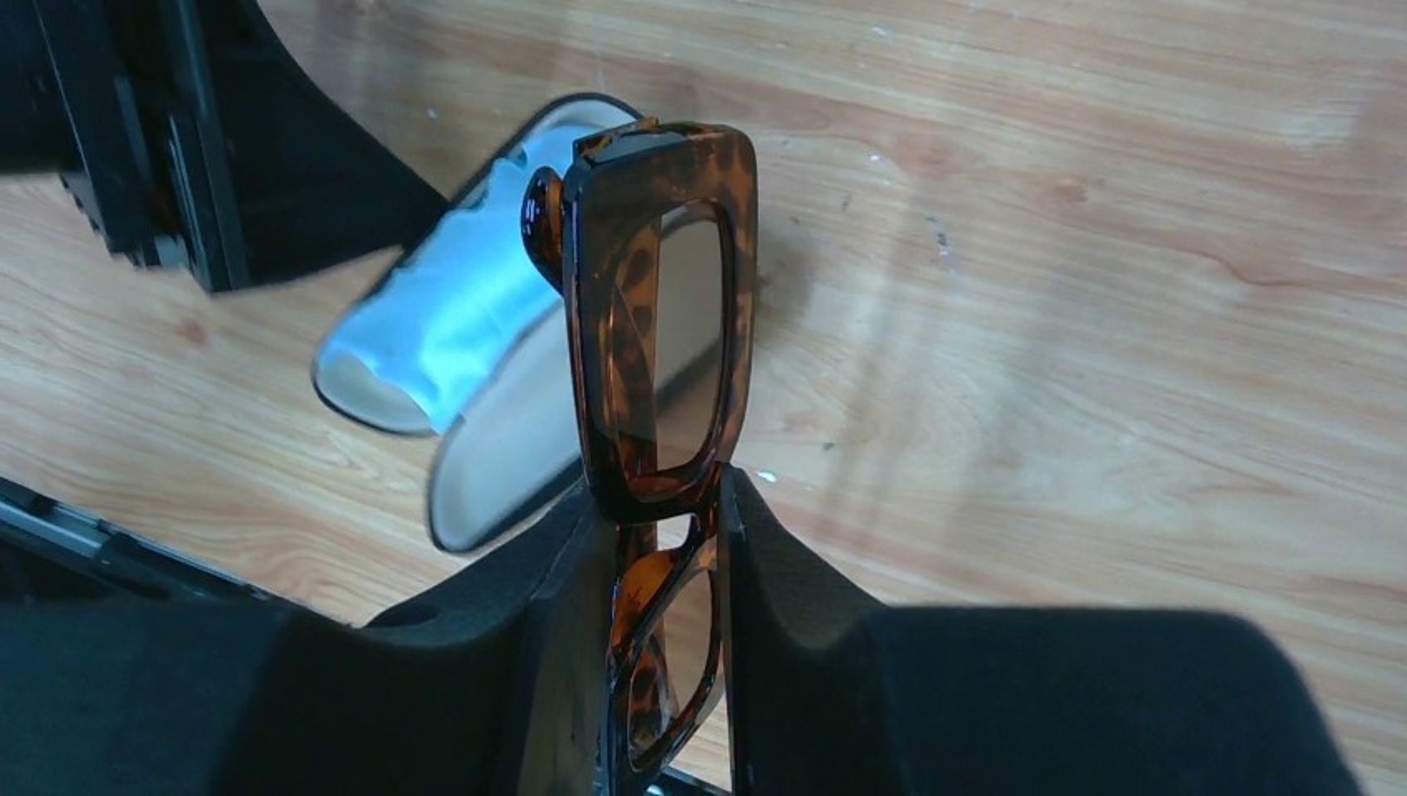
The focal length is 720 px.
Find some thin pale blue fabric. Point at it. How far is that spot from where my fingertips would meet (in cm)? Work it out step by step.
Where the fingertips would meet: pixel (668, 488), depth ≈ 14.9 cm
Thin pale blue fabric: pixel (432, 332), depth ≈ 24.4 cm
Forward = object depth − fingertip depth = 24.4 − 14.9 = 9.5 cm
Right of the fingertips ≈ -8.5 cm
Down from the fingertips ≈ -4.1 cm
Straight-line distance = √(forward² + right² + down²) = √(9.5² + (-8.5)² + (-4.1)²) = 13.4 cm
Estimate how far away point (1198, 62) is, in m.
0.21
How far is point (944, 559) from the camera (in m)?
0.26
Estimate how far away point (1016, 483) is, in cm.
24.8
